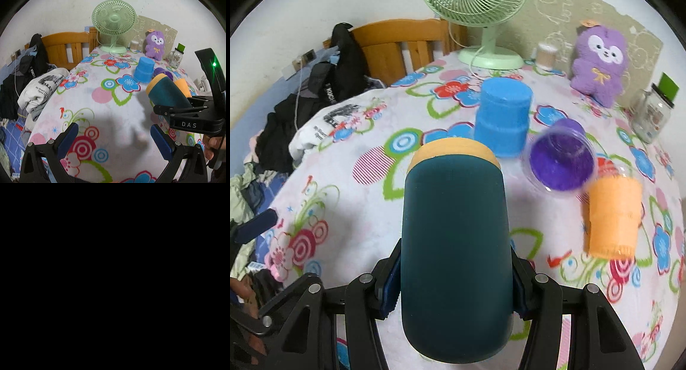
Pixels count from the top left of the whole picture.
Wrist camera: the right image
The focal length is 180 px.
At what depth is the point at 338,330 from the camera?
10.8cm

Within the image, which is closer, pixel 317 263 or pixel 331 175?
pixel 317 263

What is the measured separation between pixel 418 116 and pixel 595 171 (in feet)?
0.81

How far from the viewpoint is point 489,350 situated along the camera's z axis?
5.1 cm

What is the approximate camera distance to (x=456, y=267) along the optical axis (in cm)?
6.5

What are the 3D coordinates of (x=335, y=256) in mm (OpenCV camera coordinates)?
(-132, 75, 153)

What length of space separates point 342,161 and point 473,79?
11.40 inches

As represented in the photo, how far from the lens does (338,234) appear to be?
0.17 m

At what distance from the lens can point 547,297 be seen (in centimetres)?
5.8

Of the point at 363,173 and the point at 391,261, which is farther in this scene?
the point at 363,173

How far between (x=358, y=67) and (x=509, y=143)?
87.5 centimetres

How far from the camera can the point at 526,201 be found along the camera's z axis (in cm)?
18.3

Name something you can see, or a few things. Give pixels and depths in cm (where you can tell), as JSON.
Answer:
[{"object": "blue cup", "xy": [503, 118], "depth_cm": 16.7}, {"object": "purple cup", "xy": [562, 159], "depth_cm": 20.0}, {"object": "orange cup", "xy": [613, 215]}]

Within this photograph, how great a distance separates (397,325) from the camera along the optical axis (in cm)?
12.0

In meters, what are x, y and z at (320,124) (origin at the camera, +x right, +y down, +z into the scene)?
(-0.376, -0.175, 0.381)

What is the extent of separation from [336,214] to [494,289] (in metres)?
0.20

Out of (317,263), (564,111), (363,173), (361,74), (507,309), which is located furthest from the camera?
(361,74)

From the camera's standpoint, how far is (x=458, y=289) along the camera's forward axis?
6.1 centimetres
